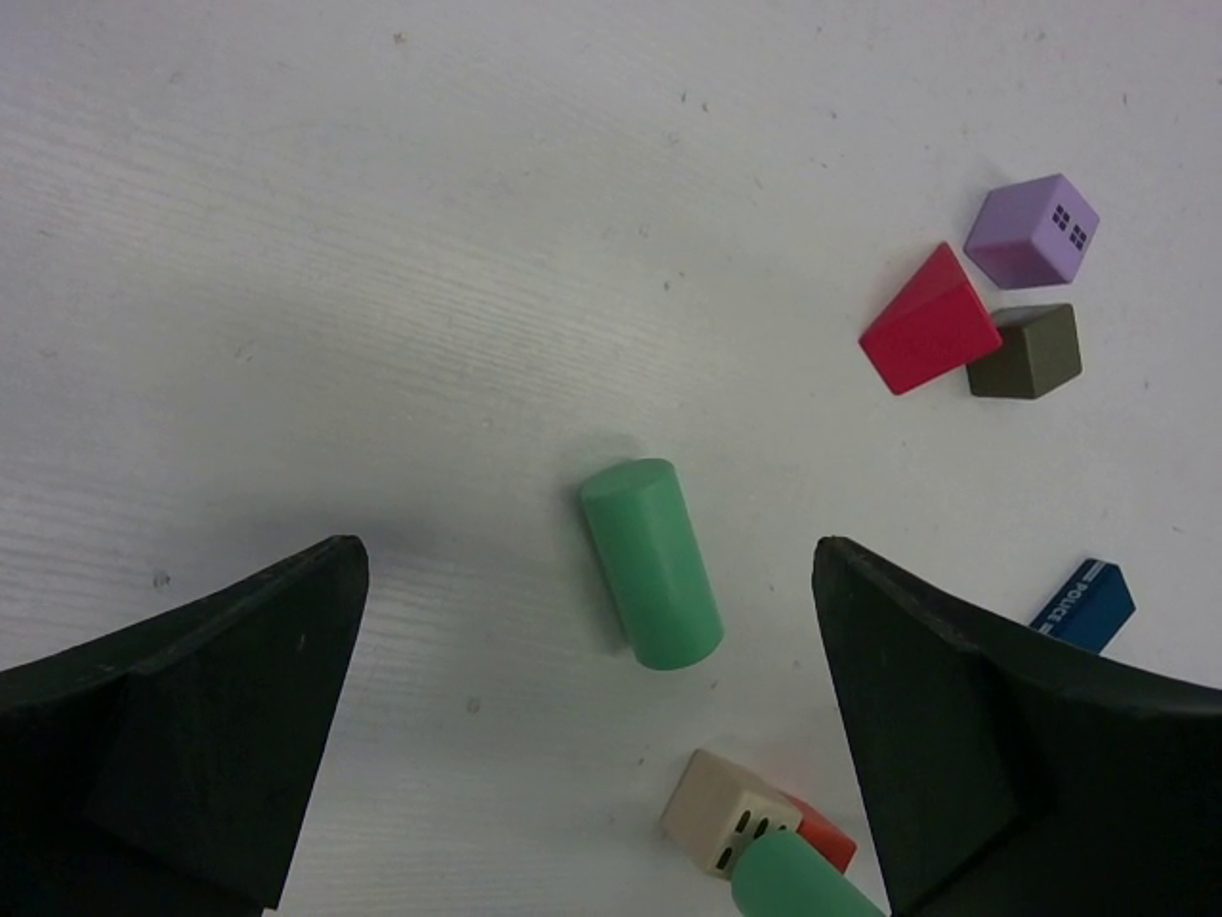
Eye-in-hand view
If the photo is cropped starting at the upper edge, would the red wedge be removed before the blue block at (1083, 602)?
yes
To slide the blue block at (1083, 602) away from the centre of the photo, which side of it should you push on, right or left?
left
